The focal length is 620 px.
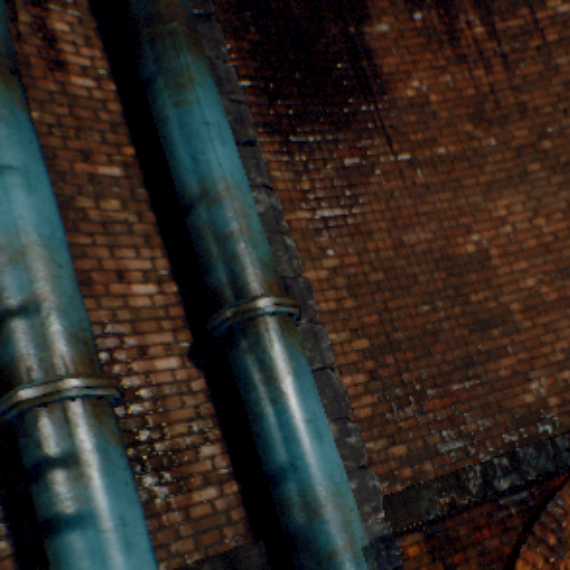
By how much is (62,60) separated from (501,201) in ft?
12.1

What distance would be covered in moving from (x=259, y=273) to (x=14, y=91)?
5.41 ft

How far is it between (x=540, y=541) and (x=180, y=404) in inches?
115

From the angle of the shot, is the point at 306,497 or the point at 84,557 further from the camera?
the point at 306,497

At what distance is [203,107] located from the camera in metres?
4.68

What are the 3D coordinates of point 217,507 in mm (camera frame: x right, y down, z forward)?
(-430, 1454, 3976)

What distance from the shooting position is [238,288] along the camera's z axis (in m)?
4.17

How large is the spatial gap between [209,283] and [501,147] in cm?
336

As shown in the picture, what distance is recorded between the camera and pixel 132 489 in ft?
10.6

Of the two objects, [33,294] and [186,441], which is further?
[186,441]

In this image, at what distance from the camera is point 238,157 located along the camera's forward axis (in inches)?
184

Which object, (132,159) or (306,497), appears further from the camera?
(132,159)

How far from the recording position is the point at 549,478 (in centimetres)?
473

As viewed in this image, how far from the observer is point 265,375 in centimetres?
394

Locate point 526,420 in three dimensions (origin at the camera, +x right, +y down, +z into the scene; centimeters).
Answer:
(207, 115, 493)

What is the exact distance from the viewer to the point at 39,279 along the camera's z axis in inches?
139

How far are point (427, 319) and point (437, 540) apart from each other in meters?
1.85

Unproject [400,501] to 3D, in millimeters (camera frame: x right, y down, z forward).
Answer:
(853, 1610, 4328)

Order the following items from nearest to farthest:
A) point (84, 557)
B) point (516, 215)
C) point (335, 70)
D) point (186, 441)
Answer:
point (84, 557) → point (186, 441) → point (516, 215) → point (335, 70)

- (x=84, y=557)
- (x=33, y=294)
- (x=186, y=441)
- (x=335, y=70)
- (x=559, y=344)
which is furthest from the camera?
(x=335, y=70)

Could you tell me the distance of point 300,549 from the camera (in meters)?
3.59

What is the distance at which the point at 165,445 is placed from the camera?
4.03 m

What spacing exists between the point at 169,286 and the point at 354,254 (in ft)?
5.18
